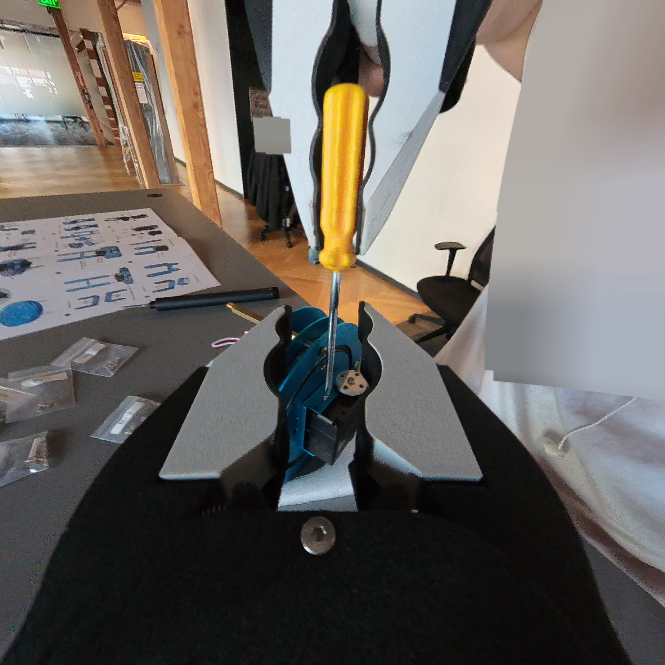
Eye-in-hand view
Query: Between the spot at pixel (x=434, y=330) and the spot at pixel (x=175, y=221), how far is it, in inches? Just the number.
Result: 73.8
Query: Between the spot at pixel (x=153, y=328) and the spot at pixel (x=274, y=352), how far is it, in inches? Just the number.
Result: 11.8
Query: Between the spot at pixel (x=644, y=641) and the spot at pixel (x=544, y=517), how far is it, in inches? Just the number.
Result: 8.5
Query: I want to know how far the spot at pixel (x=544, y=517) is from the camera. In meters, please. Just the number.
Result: 0.056
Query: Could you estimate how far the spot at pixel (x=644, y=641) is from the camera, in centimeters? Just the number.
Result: 16.2
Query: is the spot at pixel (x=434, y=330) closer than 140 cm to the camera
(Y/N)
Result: N
